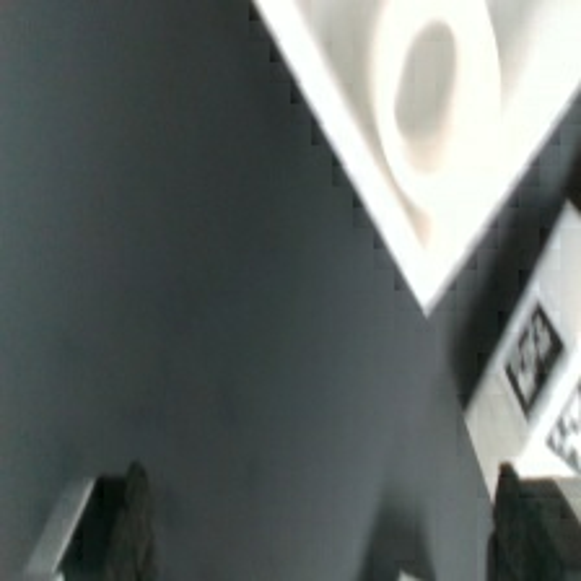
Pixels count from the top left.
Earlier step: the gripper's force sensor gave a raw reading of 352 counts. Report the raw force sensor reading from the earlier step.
352 counts
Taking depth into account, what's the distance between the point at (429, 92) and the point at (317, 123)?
40 mm.
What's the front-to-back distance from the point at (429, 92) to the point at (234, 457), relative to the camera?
44 mm.
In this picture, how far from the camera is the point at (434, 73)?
146 mm.
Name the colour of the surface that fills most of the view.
Dark grey
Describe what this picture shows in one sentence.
A blurry view of a dark surface with a white, sharp-cornered object holding a ring-like shape at the top, a pale object with black-and-white square markers at the right, and dark gripper tips at the bottom corners.
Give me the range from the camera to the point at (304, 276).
168 mm.
